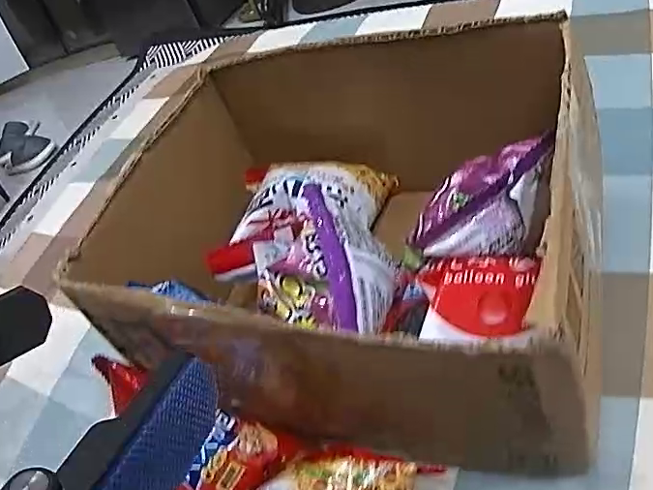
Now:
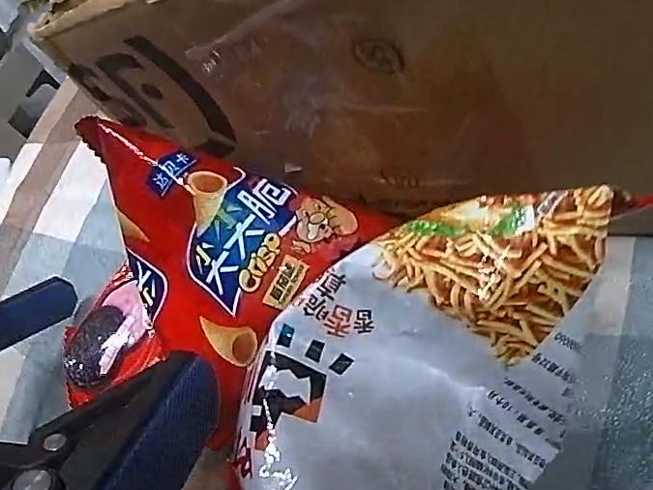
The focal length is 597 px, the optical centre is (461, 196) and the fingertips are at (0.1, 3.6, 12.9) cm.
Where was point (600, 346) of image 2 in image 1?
out of view
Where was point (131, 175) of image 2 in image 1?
[135, 395]
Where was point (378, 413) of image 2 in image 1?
out of view
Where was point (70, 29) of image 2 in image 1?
[90, 298]
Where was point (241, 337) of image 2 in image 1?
out of view
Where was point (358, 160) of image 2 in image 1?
[280, 402]
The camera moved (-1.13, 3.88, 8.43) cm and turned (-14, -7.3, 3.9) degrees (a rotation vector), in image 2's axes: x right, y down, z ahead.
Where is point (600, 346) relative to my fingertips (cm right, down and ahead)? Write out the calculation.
Match in image 1: out of view, so can't triangulate
Depth by eye ≈ 13.7 cm
Right of the camera ≈ 3.3 cm
Down from the camera ≈ 3.6 cm
Offset = (right, down, depth) - fingertips = (3.3, 3.6, 13.7) - (0.1, 3.6, 12.9) = (3.2, 0.0, 0.8) cm
If I closed now, would that point be between the fingertips? maybe
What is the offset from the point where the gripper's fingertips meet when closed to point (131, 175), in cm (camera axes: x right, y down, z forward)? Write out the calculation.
Match in image 1: (135, 395)
Lens distortion: too large to triangulate
Depth by eye ≈ 13.4 cm
Right of the camera ≈ -8.4 cm
Down from the camera ≈ -0.5 cm
Offset = (right, down, depth) - fingertips = (-8.4, -0.5, 13.4) - (0.1, 3.6, 12.9) = (-8.5, -4.1, 0.5) cm
If I closed now, would that point be between the fingertips? no
